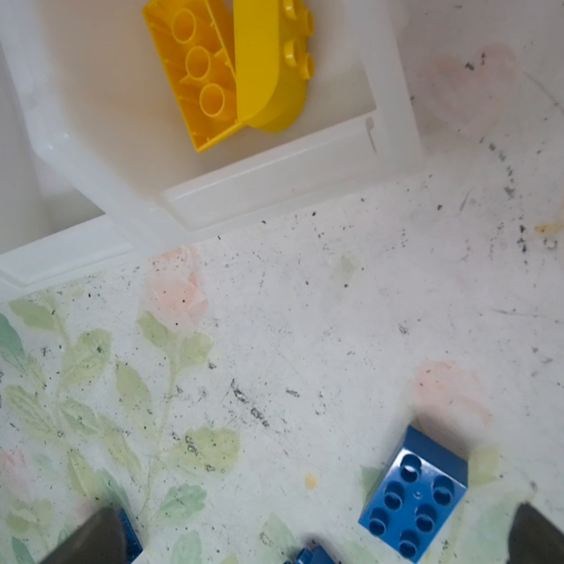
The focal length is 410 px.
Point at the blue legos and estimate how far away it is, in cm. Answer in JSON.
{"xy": [415, 494], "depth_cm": 18.5}
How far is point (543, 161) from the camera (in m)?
0.162
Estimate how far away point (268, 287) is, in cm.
21.5
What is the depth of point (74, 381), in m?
0.278
